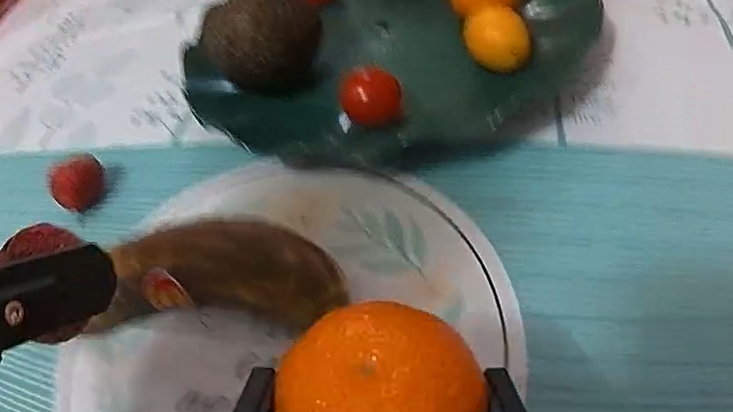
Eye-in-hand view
In top-left-origin pixel coordinates, would checking whether the y of the banana exceeds the y of the cherry tomato @ [369, 92] return true? -> Yes
To swap the places of the dark red fruit @ [78, 179] and the banana, which way in the image must the dark red fruit @ [78, 179] move, right or left? -> Right
Is the dark red fruit @ [78, 179]'s center x pixel coordinate greater than the banana's? -> No
If the screen darkens row by row starting at the bottom, which of the cherry tomato @ [369, 92] or the dark red fruit @ [78, 179] goes dark first? -> The dark red fruit
